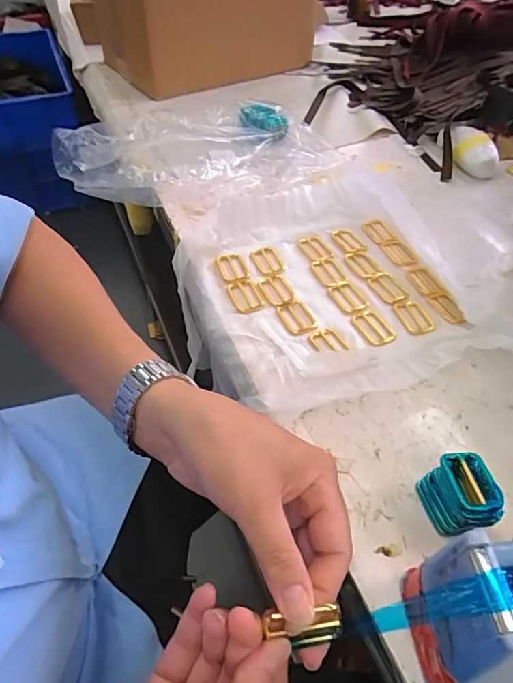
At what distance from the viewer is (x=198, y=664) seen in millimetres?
271

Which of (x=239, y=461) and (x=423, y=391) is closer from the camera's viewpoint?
(x=239, y=461)

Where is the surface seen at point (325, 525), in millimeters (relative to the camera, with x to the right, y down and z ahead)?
(41, 108, 278)

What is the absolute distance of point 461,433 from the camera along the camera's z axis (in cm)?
40.3

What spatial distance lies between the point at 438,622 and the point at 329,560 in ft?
0.235

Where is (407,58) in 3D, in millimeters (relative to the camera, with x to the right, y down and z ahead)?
(320, -598, 1004)

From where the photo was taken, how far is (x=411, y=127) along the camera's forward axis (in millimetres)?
795

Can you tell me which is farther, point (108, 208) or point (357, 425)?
point (108, 208)

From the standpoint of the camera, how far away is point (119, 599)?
0.394 metres

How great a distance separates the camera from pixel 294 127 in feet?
2.459

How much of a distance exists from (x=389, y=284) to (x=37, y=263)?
0.356m

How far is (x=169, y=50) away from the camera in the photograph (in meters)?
0.929

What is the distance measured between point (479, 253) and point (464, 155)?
221 mm

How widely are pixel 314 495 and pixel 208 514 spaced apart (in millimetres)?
339

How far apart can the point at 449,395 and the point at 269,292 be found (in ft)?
0.691

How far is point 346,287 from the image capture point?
522 mm

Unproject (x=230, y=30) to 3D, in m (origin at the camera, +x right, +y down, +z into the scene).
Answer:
(-0.051, -0.615, 0.938)

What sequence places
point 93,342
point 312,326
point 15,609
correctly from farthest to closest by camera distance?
point 312,326 > point 93,342 > point 15,609

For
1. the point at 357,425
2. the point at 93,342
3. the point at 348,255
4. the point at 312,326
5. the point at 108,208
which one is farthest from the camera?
the point at 108,208

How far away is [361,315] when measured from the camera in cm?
49.6

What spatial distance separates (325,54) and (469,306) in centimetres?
87.7

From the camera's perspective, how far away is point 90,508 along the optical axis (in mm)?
441

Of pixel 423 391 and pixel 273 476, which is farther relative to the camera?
pixel 423 391
